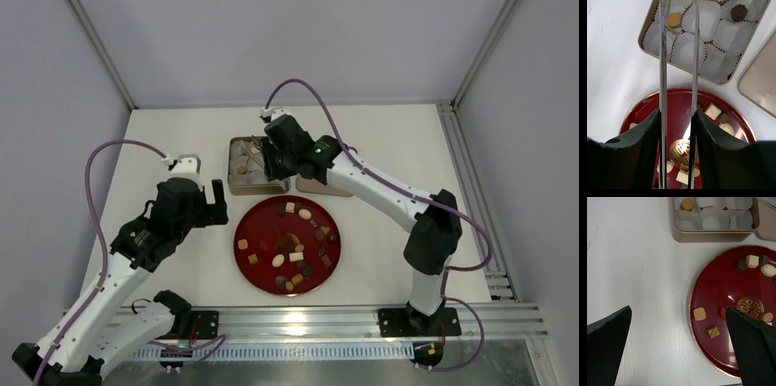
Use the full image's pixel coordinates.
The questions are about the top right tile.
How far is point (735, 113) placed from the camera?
30.3cm

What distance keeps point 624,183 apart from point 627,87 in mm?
314

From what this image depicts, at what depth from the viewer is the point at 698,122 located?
0.12 m

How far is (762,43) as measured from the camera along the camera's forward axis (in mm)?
298

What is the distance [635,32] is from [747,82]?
0.860 ft

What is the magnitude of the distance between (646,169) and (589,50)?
37.2 cm

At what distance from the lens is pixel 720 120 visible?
0.986ft

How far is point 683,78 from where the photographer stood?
0.33 meters

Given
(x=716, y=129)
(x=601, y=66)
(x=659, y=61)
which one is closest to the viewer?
(x=716, y=129)

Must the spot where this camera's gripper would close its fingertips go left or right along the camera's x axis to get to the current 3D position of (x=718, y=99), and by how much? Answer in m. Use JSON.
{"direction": "right", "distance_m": 0.077}

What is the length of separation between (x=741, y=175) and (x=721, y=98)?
282 millimetres

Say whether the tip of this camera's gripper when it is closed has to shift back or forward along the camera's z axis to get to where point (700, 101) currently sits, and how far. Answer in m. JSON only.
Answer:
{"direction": "forward", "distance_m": 0.173}

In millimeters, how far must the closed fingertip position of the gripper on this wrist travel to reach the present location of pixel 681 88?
162

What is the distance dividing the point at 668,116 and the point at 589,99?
0.20 metres

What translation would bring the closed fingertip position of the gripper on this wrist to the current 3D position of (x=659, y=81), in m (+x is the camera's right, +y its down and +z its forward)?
(-0.043, -0.046, 0.180)

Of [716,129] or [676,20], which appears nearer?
[716,129]

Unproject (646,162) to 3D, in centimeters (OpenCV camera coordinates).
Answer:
(-1.9, 3.6, 8.2)

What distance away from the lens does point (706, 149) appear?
82mm

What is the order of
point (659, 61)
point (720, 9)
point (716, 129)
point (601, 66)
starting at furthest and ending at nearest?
point (601, 66) → point (659, 61) → point (720, 9) → point (716, 129)

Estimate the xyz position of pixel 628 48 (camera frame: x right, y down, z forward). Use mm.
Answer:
(-120, -104, 345)

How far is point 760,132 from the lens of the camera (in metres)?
0.31

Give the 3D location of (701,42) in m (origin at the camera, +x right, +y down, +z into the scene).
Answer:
(0.038, -0.098, 0.290)

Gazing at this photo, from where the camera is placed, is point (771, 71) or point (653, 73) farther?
point (653, 73)

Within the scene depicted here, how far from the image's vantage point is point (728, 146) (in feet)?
0.21

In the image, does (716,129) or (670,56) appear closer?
(716,129)

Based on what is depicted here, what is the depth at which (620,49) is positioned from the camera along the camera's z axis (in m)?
0.35

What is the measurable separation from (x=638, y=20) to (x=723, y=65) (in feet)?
0.69
